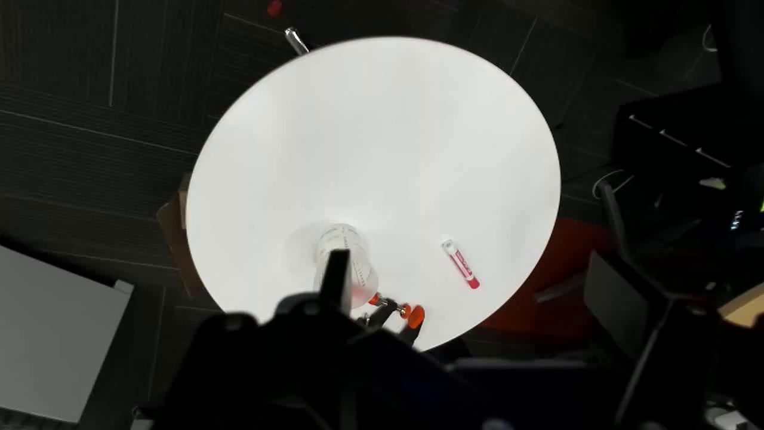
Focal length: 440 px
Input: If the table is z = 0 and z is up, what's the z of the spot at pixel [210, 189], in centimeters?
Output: It's 0.0 centimetres up.
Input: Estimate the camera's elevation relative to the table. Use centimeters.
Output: The camera is at 58.0 centimetres.
